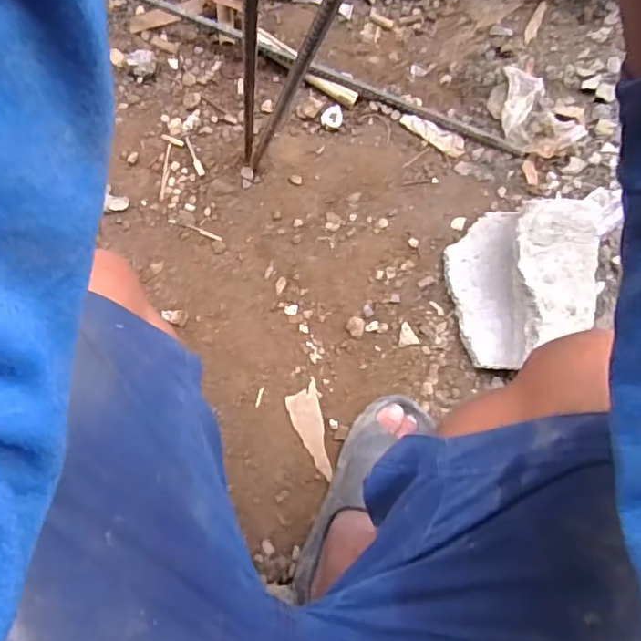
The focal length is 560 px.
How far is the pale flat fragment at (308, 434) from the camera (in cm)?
69.1
